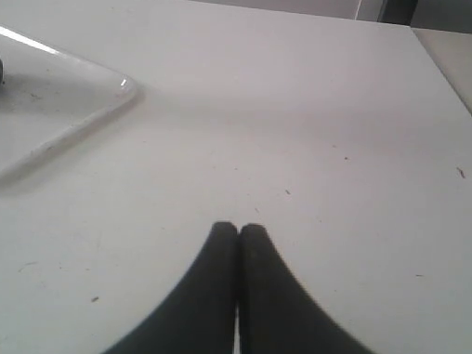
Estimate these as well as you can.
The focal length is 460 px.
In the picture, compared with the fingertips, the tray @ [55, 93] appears higher.
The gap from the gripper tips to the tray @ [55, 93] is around 15 in.
